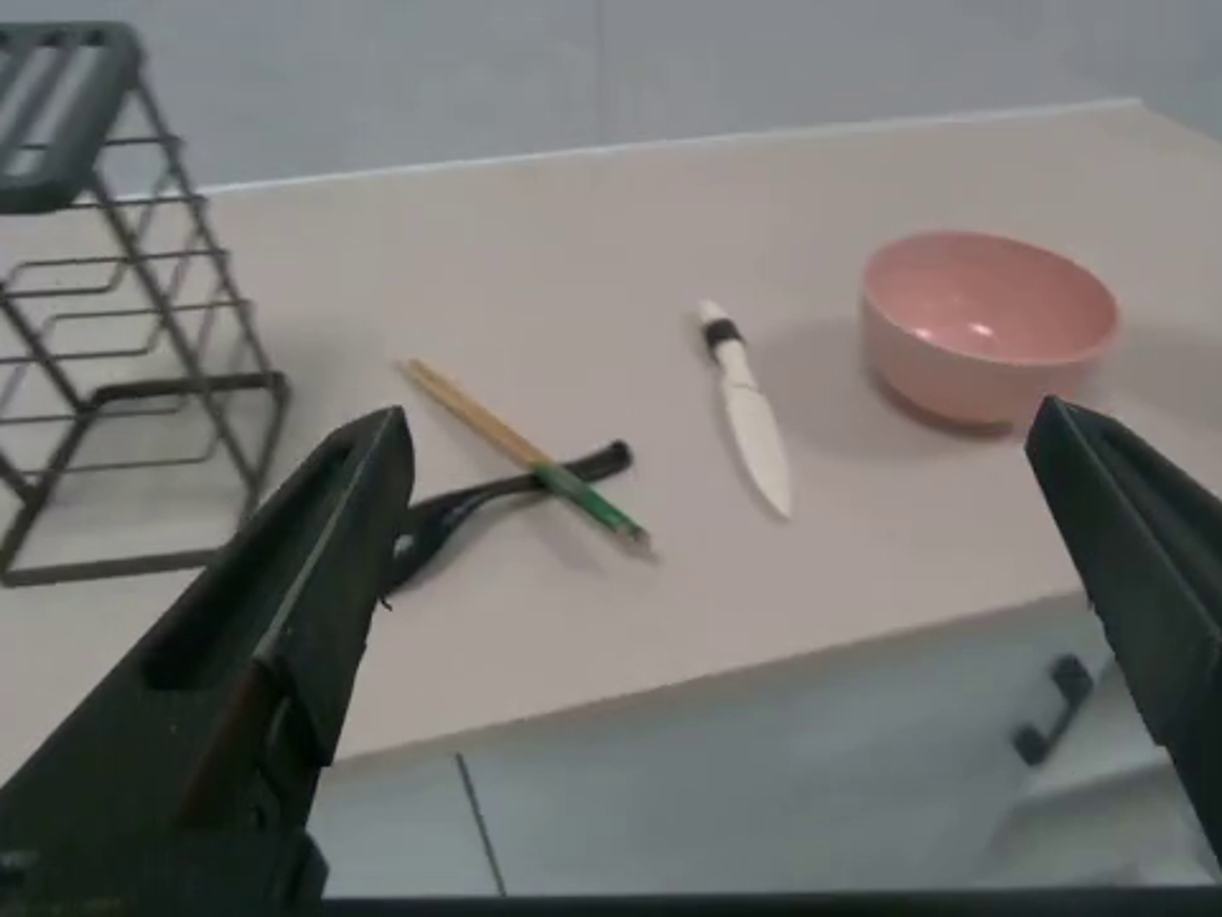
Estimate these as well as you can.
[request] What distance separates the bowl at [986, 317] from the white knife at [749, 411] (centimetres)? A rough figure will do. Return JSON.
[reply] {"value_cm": 18}
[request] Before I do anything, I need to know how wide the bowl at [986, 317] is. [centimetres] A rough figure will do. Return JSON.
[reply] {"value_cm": 14}
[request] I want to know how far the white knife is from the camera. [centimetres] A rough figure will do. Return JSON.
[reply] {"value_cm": 48}
